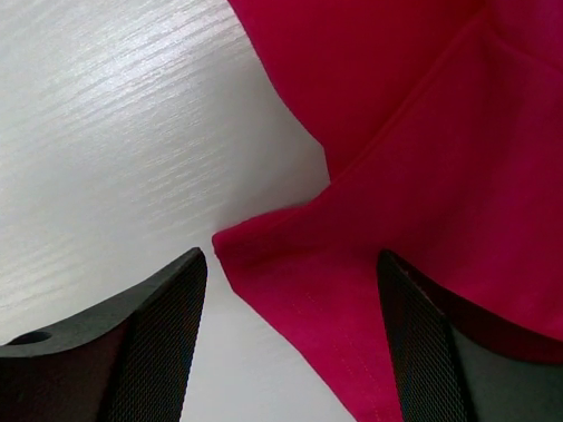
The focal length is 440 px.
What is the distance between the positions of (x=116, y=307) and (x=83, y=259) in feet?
0.274

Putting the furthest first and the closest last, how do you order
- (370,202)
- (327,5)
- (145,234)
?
(145,234) → (370,202) → (327,5)

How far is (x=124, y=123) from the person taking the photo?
0.469 feet

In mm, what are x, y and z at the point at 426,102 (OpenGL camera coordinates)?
(43, 32, -128)

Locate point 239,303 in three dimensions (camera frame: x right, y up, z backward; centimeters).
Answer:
(-1.7, -3.7, -17.6)

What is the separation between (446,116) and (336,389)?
0.407 ft

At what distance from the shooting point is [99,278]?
0.565 feet

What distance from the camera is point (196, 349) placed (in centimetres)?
18.8

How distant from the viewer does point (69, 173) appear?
15.2cm

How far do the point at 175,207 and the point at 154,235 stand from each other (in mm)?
15

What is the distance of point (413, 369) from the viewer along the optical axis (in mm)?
106

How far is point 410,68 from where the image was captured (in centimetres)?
12.6

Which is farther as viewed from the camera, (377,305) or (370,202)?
(377,305)

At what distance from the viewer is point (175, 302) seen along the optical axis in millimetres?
115

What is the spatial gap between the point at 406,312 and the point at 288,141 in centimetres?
6.6

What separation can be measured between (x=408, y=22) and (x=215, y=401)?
0.176m

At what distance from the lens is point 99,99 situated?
0.140 m

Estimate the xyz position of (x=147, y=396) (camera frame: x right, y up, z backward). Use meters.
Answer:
(-0.029, -0.040, -0.096)

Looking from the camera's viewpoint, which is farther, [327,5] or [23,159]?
[23,159]

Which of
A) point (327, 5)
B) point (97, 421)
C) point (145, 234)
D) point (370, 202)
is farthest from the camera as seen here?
point (145, 234)

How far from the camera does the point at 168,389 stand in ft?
0.364

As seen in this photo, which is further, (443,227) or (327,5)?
(443,227)

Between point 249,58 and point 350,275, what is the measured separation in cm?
8.2
